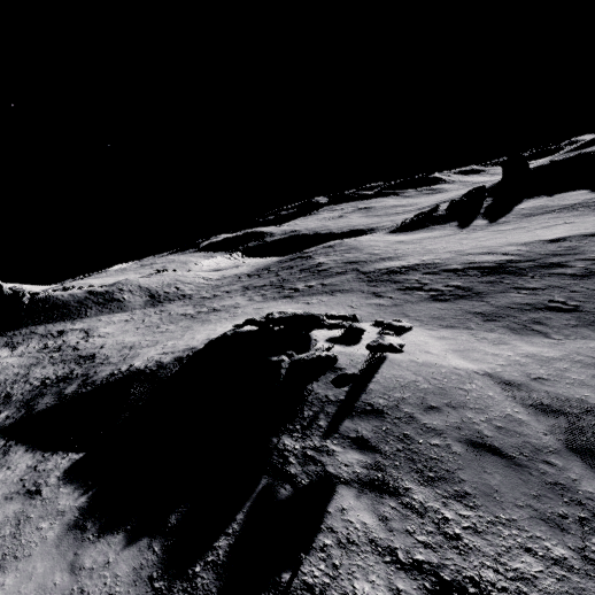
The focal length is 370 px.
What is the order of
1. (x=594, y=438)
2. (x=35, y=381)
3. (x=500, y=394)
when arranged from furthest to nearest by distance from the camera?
(x=35, y=381)
(x=500, y=394)
(x=594, y=438)

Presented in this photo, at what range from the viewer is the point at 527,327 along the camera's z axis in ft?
39.8

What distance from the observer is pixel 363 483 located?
694 cm

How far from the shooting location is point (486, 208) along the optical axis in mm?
41684

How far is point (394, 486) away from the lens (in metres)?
6.88

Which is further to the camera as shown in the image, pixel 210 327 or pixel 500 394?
pixel 210 327

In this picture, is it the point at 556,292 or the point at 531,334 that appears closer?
the point at 531,334

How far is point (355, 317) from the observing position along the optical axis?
14888 mm

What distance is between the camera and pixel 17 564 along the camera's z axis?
625 cm

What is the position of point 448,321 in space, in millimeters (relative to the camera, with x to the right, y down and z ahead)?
(5424, 880, 13666)

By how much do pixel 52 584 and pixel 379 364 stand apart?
8561 mm

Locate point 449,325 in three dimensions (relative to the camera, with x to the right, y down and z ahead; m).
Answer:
(5.33, 1.02, 13.31)

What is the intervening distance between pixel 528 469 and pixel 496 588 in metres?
2.63

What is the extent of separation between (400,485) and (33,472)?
8.91 m

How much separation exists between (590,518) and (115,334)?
25.1 m

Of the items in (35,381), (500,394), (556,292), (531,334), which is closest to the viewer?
(500,394)

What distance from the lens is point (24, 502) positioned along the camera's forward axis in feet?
25.7

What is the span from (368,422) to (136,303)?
2952 centimetres

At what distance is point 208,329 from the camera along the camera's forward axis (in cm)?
1885

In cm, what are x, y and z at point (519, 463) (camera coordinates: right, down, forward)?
(422, 318, 721)

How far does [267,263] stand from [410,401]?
34790 millimetres

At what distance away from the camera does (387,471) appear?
23.8ft
